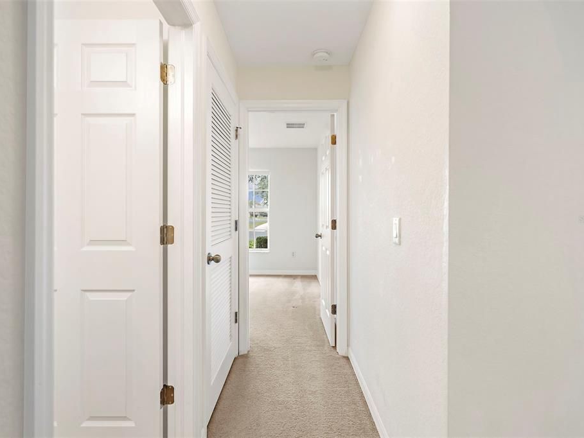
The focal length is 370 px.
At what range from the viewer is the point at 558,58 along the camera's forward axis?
3.41ft

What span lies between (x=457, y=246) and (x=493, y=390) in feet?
1.38

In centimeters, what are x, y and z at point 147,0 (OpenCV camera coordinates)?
(-64, -96, 160)

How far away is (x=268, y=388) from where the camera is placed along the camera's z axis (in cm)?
238

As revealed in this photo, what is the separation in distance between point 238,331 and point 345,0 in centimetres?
242

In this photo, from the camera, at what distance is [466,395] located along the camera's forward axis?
104 cm

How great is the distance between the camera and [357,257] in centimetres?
260

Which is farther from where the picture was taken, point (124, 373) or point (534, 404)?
point (124, 373)

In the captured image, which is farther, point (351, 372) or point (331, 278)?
point (331, 278)

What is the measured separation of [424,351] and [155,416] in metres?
1.16

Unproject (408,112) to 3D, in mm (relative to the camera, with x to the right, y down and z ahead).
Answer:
(452, -414, 1432)

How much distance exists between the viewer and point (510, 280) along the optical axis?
1037mm

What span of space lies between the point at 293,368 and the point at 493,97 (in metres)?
2.26

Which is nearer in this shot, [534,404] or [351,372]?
[534,404]

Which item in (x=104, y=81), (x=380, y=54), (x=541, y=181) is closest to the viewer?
(x=541, y=181)

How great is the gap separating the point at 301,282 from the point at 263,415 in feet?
13.7

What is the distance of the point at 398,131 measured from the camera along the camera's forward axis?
158 centimetres

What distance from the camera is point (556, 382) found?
105 cm

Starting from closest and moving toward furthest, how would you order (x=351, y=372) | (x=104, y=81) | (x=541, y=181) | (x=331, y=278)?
1. (x=541, y=181)
2. (x=104, y=81)
3. (x=351, y=372)
4. (x=331, y=278)

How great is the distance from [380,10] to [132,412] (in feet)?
7.51

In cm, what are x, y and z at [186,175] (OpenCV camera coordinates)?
(-46, -19, 158)

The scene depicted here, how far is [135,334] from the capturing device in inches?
61.2

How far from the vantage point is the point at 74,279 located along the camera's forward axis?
1552 millimetres
